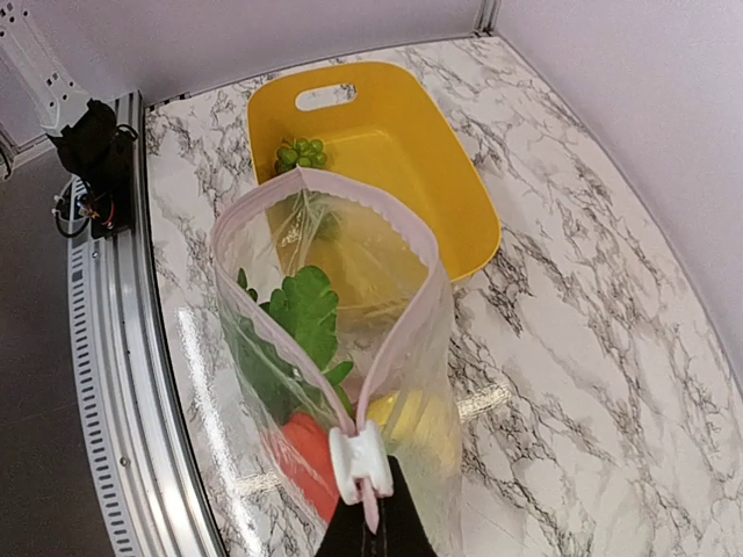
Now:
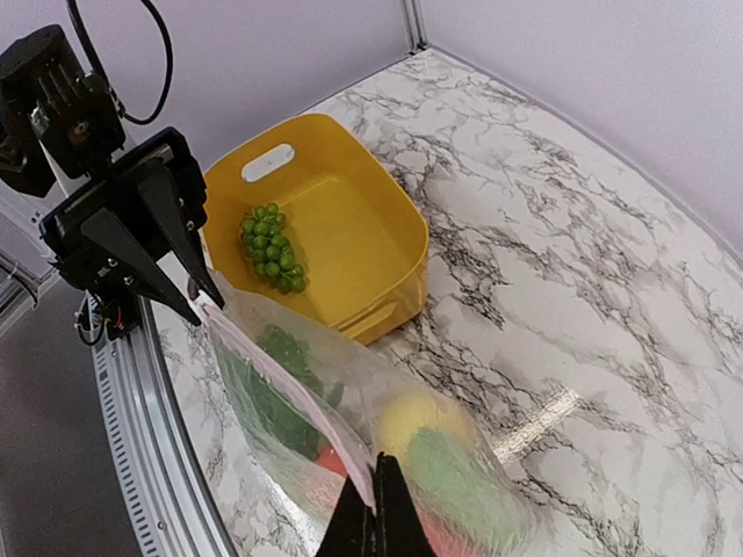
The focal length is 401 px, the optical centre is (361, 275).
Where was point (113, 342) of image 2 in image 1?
[95, 241]
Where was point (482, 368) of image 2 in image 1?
[494, 369]
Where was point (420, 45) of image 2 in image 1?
[487, 30]
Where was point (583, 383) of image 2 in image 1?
[576, 406]
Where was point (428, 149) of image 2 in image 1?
[482, 137]
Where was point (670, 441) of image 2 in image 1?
[631, 476]
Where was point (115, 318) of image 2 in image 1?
[105, 215]
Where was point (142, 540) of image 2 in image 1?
[97, 472]
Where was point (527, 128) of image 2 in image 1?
[575, 152]
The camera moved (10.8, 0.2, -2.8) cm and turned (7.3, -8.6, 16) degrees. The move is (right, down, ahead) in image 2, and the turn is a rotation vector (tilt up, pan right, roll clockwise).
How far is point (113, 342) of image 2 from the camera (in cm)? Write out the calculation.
In image 1: (95, 241)
Lens distortion: too large to triangulate
Depth by eye ≈ 54.8 cm
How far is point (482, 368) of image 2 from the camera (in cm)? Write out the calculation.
In image 1: (494, 369)
Lens distortion: too large to triangulate
Depth by eye ≈ 40.3 cm
